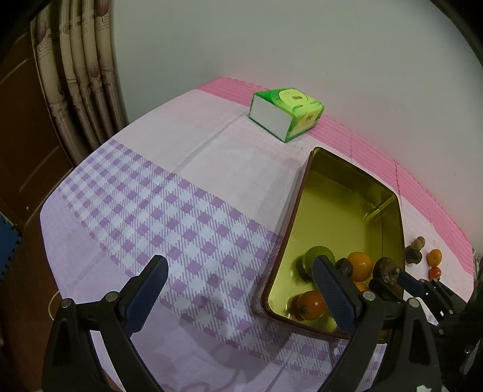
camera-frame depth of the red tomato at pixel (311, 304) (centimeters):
15.2
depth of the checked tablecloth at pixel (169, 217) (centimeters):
20.8
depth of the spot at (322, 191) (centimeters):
27.0
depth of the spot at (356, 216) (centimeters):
25.4
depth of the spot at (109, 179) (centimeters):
22.5
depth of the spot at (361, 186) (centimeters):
26.6
